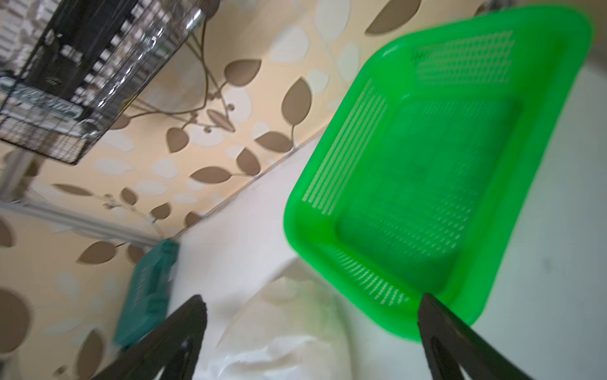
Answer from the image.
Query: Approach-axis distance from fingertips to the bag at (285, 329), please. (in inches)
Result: 4.3 inches
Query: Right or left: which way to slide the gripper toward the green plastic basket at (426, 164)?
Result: right
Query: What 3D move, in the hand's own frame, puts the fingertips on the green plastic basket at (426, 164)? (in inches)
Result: 7.2 inches to the right, 1.3 inches down, 9.9 inches forward
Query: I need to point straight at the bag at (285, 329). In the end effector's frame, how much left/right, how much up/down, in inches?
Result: 1.3 inches to the left, 7.6 inches down
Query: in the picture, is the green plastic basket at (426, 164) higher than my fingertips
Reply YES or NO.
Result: YES
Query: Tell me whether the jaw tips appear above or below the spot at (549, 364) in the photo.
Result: above
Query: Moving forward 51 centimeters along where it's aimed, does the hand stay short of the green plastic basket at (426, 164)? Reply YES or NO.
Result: NO
